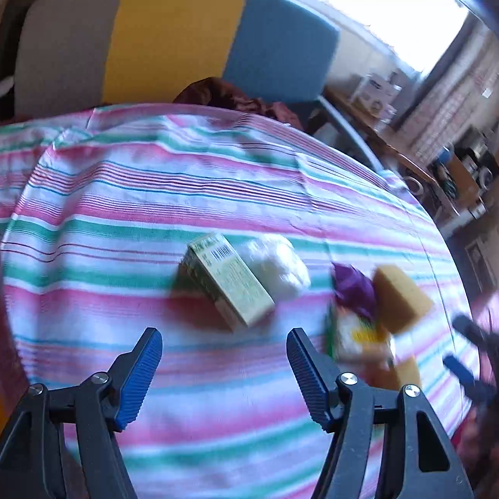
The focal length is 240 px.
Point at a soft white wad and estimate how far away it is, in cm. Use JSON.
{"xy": [280, 265], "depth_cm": 18.1}
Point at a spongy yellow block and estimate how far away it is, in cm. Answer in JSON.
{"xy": [402, 299], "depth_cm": 17.9}
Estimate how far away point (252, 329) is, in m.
0.19
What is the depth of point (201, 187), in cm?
24.2
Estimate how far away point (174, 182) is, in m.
0.23
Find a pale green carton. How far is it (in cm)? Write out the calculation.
Position in the image: (229, 280)
Edges: (194, 239), (257, 322)
Apparent span = √((257 - 194)² + (322 - 239)²) = 104 px
Actual span ≈ 7.5 cm
Depth = focal length × actual span / apparent span = 240 × 7.5 / 104 = 17.3 cm
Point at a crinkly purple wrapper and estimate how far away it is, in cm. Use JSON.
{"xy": [352, 288], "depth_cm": 20.3}
